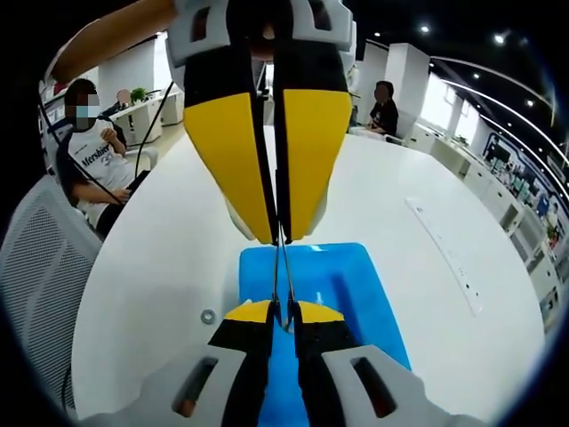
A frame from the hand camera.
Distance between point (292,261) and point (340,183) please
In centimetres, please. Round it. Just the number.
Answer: 25
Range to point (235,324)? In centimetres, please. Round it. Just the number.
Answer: 8
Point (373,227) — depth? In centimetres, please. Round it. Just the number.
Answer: 28
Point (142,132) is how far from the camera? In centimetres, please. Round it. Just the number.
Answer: 229
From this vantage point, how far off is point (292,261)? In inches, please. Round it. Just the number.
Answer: 7
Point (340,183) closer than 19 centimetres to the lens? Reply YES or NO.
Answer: NO.
